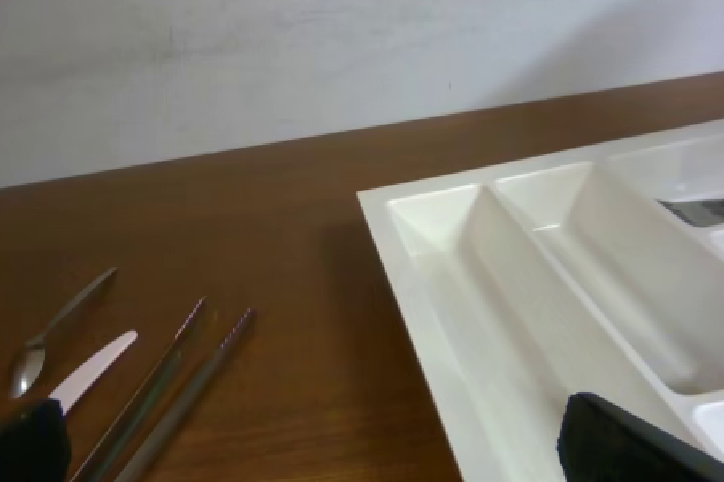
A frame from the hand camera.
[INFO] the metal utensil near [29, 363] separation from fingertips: 33.3 centimetres.
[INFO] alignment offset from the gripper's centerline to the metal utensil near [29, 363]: Left: 19.9 centimetres, down: 16.2 centimetres.
